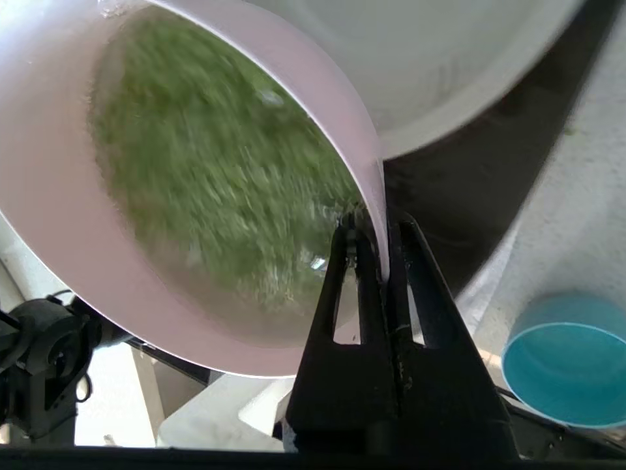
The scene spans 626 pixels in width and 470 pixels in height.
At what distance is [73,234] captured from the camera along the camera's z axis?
18.1cm

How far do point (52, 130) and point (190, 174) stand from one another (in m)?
0.053

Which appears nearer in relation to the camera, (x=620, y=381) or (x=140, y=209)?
(x=140, y=209)

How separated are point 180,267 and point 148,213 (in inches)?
1.11

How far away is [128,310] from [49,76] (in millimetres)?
97

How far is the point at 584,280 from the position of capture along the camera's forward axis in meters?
0.339

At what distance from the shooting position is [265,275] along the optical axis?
0.601ft

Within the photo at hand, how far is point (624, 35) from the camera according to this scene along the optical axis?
258 millimetres

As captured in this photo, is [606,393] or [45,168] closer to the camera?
[45,168]

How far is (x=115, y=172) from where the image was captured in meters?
0.186

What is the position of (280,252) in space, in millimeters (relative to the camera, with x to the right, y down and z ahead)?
(-13, 7, 175)

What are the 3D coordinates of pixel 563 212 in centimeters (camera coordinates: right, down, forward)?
(20.0, -1.8, 32.4)

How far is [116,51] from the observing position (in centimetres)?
15.6

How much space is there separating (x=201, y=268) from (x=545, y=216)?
0.913 feet

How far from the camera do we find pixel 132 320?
0.189 m

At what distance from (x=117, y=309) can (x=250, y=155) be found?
92 millimetres

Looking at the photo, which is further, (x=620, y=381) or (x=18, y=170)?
(x=620, y=381)

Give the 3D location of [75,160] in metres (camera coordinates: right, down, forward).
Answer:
(-0.098, -0.030, 0.179)

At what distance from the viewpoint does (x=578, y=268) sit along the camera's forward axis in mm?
339

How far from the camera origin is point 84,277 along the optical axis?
0.598 feet

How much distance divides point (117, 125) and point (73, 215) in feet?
0.138
